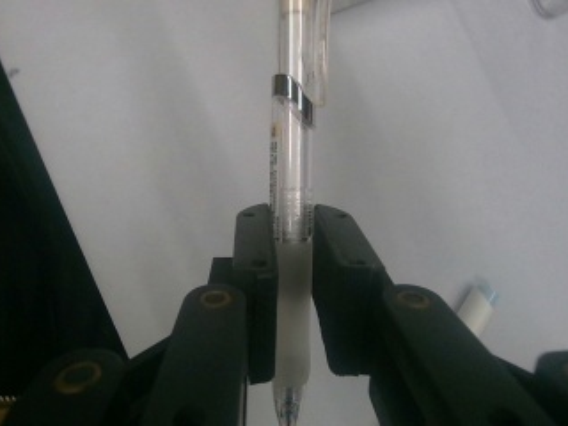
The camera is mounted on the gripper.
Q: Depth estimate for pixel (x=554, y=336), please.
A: 20.3 centimeters
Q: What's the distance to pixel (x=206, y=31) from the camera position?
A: 18.3 centimeters
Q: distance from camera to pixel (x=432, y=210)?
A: 19.7 centimeters
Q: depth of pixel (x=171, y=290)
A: 17.6 centimeters
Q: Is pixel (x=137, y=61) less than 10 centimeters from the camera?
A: No
